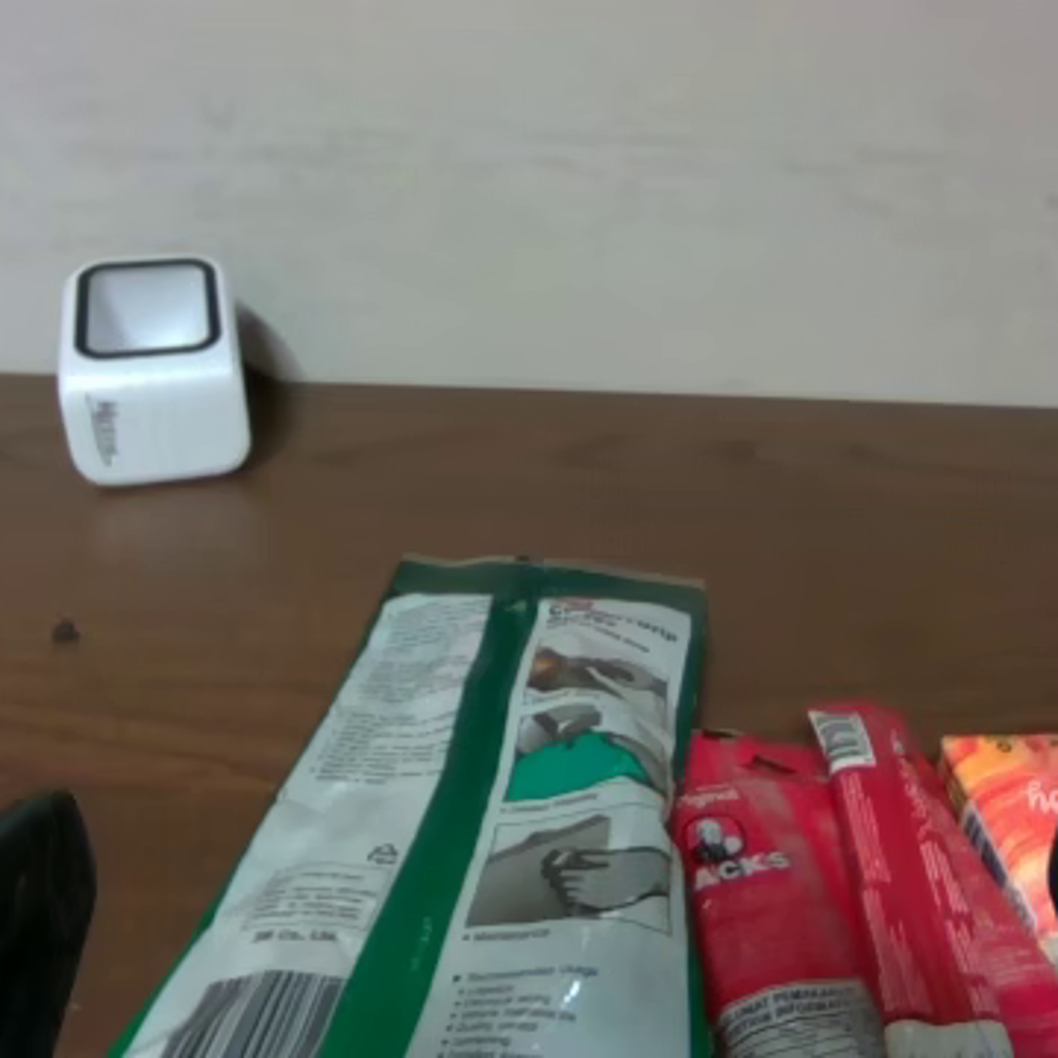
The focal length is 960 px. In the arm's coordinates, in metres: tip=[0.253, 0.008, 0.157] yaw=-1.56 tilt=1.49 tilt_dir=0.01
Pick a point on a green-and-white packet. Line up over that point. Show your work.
Green-and-white packet: pixel (480, 824)
Going straight down, the gripper lands: below the image
Offset right in the image ≈ -0.022 m
Offset up in the image ≈ 0.126 m
Image right, in the arm's axes = (cos(yaw), sin(yaw)) = (cos(-1.56), sin(-1.56)) = (0.011, -1.000)
Image up, in the arm's axes = (-sin(yaw), cos(yaw)) = (1.000, 0.011)
Move = offset right · image right + offset up · image up = -0.022 · (0.011, -1.000) + 0.126 · (1.000, 0.011) = (0.126, 0.023) m
New position = tip + move = (0.253, 0.008) + (0.126, 0.023) = (0.379, 0.031) m
Length of the move = √(0.126² + 0.023²) = 0.128 m
Lined up before moving (within 0.02 m)? 0.128 ≥ 0.02, so no
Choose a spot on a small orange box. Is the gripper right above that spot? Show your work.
Small orange box: pixel (1033, 809)
Going straight down, the gripper lands: below the image
Offset right in the image ≈ 0.144 m
Offset up in the image ≈ 0.143 m
Image right, in the arm's axes = (cos(yaw), sin(yaw)) = (cos(-1.56), sin(-1.56)) = (0.011, -1.000)
Image up, in the arm's axes = (-sin(yaw), cos(yaw)) = (1.000, 0.011)
Move = offset right · image right + offset up · image up = 0.144 · (0.011, -1.000) + 0.143 · (1.000, 0.011) = (0.145, -0.142) m
New position = tip + move = (0.253, 0.008) + (0.145, -0.142) = (0.398, -0.134) m
Length of the move = √(0.145² + (-0.142)²) = 0.203 m
Lined up (within 0.02 m)? 0.203 ≥ 0.02, so no
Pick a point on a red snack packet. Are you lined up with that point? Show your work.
Red snack packet: pixel (833, 880)
Going straight down, the gripper lands: below the image
Offset right in the image ≈ 0.075 m
Offset up in the image ≈ 0.115 m
Image right, in the arm's axes = (cos(yaw), sin(yaw)) = (cos(-1.56), sin(-1.56)) = (0.011, -1.000)
Image up, in the arm's axes = (-sin(yaw), cos(yaw)) = (1.000, 0.011)
Move = offset right · image right + offset up · image up = 0.075 · (0.011, -1.000) + 0.115 · (1.000, 0.011) = (0.116, -0.074) m
New position = tip + move = (0.253, 0.008) + (0.116, -0.074) = (0.369, -0.066) m
Length of the move = √(0.116² + (-0.074)²) = 0.138 m
Lined up (within 0.02 m)? 0.138 ≥ 0.02, so no
